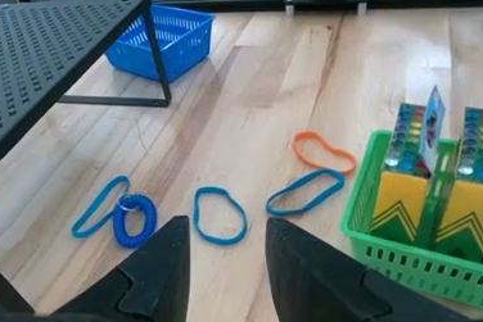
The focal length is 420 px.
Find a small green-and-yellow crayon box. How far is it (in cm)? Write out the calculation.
Location: (410, 162)
Opposite edges: (384, 162), (432, 168)
Apparent size = sqrt((432 - 384)^2 + (168 - 162)^2) = 48 px
Actual size ≈ 2.6 cm
Depth = focal length * actual size / apparent size = 420 * 2.6 / 48 = 22.8 cm
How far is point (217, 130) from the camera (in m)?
0.468
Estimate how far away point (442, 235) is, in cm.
25.3
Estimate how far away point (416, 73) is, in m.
0.476
